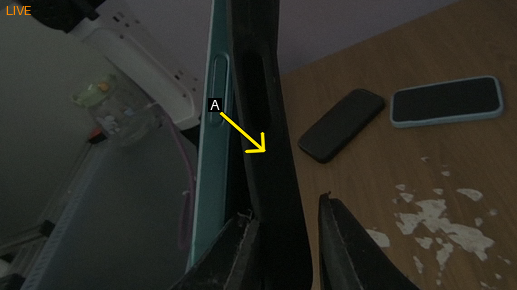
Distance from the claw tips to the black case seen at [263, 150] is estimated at 2.6 centimeters.
